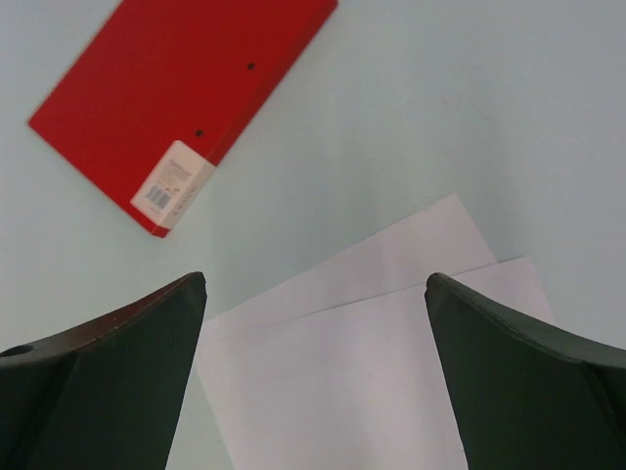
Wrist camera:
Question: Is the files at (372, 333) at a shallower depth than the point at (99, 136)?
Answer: Yep

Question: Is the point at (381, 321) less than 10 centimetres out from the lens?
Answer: Nope

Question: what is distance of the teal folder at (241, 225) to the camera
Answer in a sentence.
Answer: I can't spot any teal folder.

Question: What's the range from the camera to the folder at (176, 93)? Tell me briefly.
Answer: Looks like 39 centimetres.

